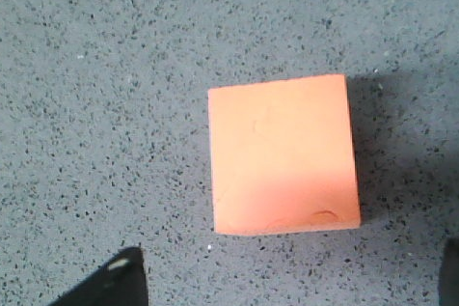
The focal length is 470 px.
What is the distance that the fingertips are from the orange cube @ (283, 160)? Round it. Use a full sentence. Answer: From the end effector fingertips to the orange cube @ (283, 160) it is 8cm.
